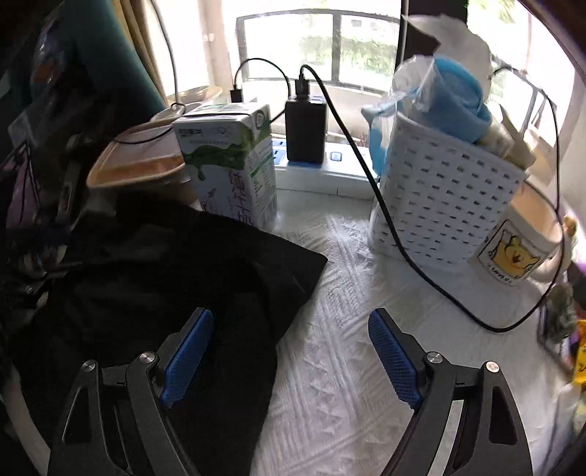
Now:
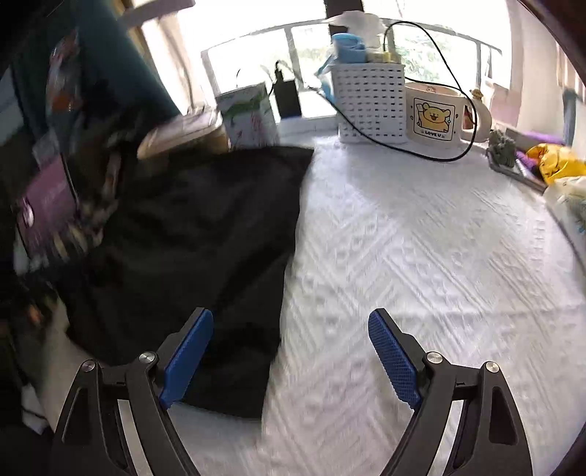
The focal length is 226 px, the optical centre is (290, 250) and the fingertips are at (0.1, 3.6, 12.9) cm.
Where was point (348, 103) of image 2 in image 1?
[406, 202]
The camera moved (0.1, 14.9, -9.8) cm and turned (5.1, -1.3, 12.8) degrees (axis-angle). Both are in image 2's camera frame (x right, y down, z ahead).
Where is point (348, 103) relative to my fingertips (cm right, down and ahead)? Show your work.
In image 1: (406, 202)
Lens distortion: too large to triangulate
Depth by eye ≈ 23.5 cm
Right of the camera ≈ 7.3 cm
Down from the camera ≈ -18.7 cm
Offset = (right, down, depth) − fingertips = (7.3, -18.7, 23.5) − (0.1, 3.6, 12.9) = (7.2, -22.3, 10.6) cm
Between the fingers? no
